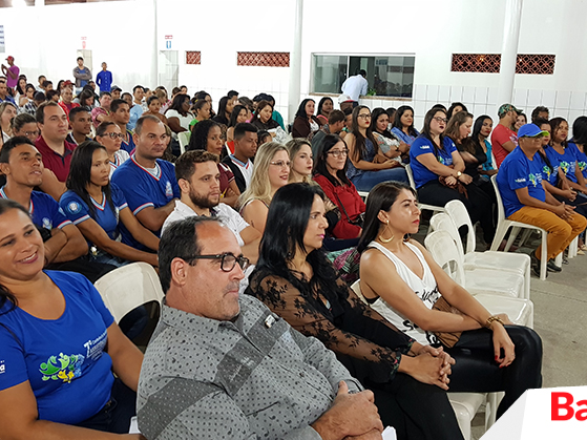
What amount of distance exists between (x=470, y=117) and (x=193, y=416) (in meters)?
4.89

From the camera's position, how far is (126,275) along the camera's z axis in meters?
2.10

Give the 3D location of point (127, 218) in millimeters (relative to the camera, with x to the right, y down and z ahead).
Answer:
(-898, -6, 3017)

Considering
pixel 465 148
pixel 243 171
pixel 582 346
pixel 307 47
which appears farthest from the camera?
pixel 307 47

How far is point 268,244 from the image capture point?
201cm

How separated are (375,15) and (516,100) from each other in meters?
2.64

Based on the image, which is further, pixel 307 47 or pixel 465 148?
pixel 307 47

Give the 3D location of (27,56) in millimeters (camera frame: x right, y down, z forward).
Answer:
(-6880, -4240, 14381)

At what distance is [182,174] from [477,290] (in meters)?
1.68

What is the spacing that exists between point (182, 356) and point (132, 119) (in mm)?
7031

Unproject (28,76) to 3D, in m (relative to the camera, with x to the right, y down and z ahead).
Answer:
(-6.83, -3.71, 14.34)

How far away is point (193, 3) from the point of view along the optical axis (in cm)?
1135

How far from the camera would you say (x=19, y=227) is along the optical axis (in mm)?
1591

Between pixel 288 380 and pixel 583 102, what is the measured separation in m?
7.75

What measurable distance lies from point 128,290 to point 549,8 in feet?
25.1

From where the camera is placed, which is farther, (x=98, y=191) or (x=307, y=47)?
(x=307, y=47)

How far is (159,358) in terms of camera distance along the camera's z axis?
1262mm

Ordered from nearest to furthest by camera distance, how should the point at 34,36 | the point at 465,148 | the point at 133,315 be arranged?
the point at 133,315, the point at 465,148, the point at 34,36

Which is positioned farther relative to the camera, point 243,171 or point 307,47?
point 307,47

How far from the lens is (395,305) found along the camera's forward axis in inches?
86.1

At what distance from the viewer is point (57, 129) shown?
388cm

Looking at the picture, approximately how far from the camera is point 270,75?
34.7 ft

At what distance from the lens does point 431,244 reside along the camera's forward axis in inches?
106
